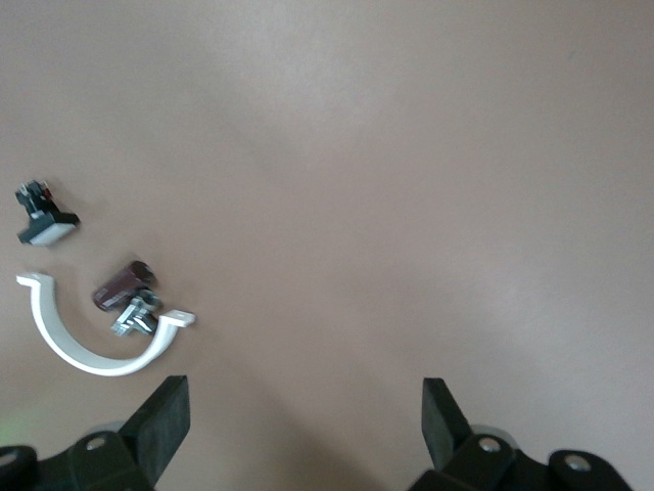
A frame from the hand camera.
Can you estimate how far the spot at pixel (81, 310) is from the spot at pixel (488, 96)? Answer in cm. 49.6 centimeters.
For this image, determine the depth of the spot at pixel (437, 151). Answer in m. 0.385 meters.
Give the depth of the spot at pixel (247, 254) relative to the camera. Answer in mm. 423 millimeters.
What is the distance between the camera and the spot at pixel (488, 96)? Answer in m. 0.371 meters.
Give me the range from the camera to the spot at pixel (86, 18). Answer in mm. 403 millimeters.
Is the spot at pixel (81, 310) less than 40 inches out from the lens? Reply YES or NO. YES.
